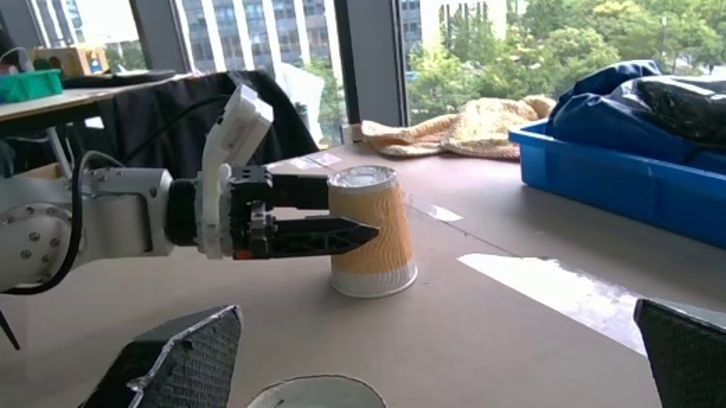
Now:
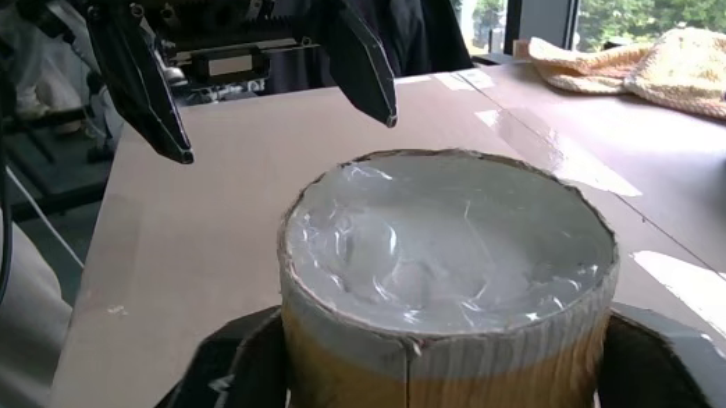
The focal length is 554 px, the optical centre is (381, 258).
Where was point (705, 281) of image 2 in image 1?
[513, 265]
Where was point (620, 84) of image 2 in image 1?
[438, 145]
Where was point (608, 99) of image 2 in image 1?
[431, 158]
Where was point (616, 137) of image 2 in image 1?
[440, 183]
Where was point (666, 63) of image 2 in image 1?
[470, 125]
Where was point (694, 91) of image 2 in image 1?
[494, 142]
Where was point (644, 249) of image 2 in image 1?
[467, 253]
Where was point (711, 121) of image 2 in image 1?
[510, 162]
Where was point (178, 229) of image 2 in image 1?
[64, 308]
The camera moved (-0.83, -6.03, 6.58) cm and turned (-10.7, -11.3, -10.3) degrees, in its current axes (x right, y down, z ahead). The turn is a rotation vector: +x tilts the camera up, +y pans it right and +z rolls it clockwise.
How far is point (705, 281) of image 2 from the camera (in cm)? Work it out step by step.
Same point in image 1: (513, 265)
Lens distortion: small
Corrected for the turn = (513, 265) rotated by (10.7, 11.3, 10.3) degrees = (644, 194)
Shift in y = 194 − 281 = -87 px
Pixels from centre = 194 − 258 = -64 px
Depth = (focal length × move down − pixels from centre × move ahead) / shift = (554 × (-6.03) − (-64) × 6.58) / (-87) = (-3340.62 − (-421.12)) / (-87) = -2919.5 / (-87) = 33.6 cm
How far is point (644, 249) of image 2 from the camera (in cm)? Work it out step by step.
Same point in image 1: (467, 253)
Lens distortion: small
Corrected for the turn = (467, 253) rotated by (10.7, 11.3, 10.3) degrees = (595, 172)
Shift in y = 172 − 249 = -77 px
Pixels from centre = 172 − 258 = -86 px
Depth = (focal length × move down − pixels from centre × move ahead) / shift = (554 × (-6.03) − (-86) × 6.58) / (-77) = (-3340.62 − (-565.88)) / (-77) = -2774.74 / (-77) = 36.0 cm
